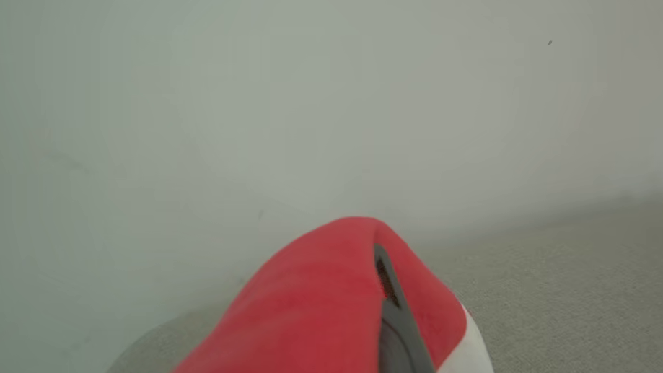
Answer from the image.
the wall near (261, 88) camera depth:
33.8 cm
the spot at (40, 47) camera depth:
28.7 cm
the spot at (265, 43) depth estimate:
32.4 cm
